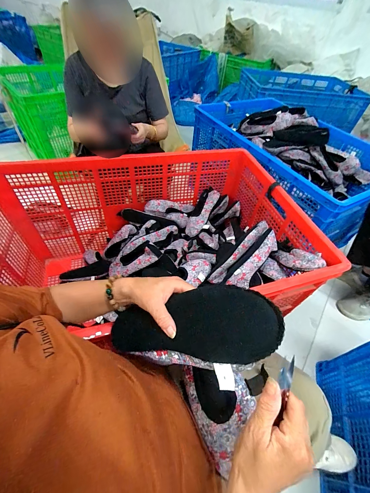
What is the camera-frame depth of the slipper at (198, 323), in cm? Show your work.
Opposite edges: (113, 323), (284, 333)
Physical size parallel to the image plane ≈ 24.9 cm
Apparent size = √((284 − 113)² + (333 − 323)²) = 171 px
Focal length ≈ 220 px
Depth = focal length × physical size / apparent size = 220 × 24.9 / 171 = 32.0 cm
